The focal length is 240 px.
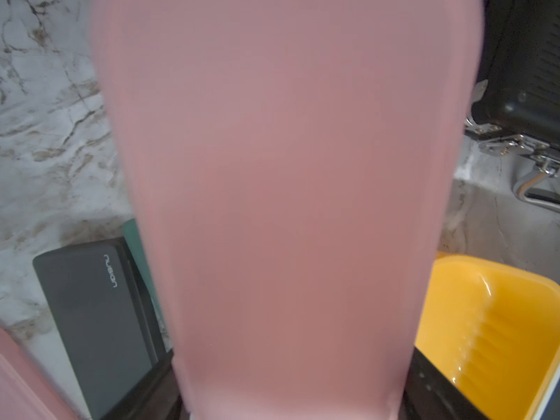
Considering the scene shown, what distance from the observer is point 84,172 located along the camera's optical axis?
0.704ft

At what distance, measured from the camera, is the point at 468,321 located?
24.2 cm

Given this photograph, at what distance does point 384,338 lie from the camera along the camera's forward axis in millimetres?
70

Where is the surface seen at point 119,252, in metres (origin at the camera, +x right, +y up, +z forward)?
(-0.132, -0.033, 0.202)

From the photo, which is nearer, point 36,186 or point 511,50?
point 511,50

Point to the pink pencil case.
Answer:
[287,200]

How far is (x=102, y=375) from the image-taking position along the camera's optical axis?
0.710 ft

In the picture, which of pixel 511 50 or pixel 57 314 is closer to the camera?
pixel 511 50

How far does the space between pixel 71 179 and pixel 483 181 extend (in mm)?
383

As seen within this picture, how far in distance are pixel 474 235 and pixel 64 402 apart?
0.45m

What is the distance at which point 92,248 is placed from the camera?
0.653ft

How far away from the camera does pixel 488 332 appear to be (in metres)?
0.23

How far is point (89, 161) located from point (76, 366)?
16.9 centimetres

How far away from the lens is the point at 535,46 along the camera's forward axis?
0.15 m

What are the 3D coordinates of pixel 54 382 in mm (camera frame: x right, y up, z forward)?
(-228, -163, 244)

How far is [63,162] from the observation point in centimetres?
21.3

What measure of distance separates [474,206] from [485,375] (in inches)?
6.46

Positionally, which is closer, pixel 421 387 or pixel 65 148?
pixel 421 387
